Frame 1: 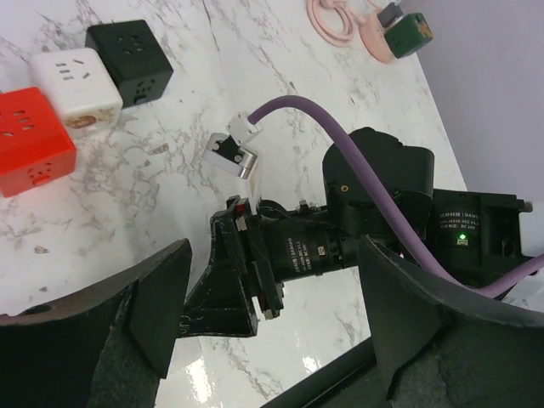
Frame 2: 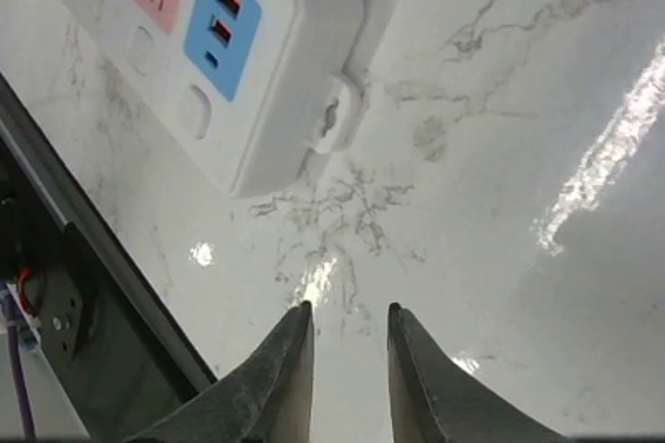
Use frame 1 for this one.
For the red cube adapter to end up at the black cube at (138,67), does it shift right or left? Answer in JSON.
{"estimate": "right"}
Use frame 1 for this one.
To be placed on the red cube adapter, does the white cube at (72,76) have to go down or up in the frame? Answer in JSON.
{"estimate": "down"}
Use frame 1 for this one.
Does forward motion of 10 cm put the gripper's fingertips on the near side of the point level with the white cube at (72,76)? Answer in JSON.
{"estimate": true}
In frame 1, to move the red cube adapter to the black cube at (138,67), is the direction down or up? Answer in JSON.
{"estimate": "up"}
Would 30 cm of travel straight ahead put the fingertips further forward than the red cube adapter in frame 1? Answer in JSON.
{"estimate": true}
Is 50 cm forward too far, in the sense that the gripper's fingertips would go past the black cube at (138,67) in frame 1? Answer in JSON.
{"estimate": true}
